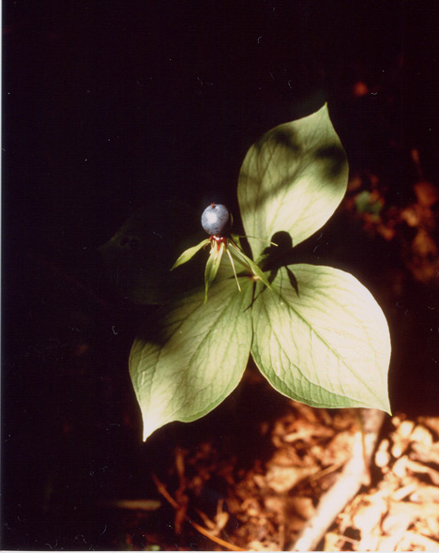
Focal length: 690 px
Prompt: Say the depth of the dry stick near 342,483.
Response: I'd say 35.2 centimeters.

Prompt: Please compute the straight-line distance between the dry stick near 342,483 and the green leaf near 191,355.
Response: Close to 11.0 centimeters.

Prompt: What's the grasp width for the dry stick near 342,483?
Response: Around 1.1 centimeters across.

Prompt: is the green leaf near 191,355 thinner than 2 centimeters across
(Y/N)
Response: N.

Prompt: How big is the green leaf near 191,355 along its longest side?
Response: Around 8.5 centimeters long.

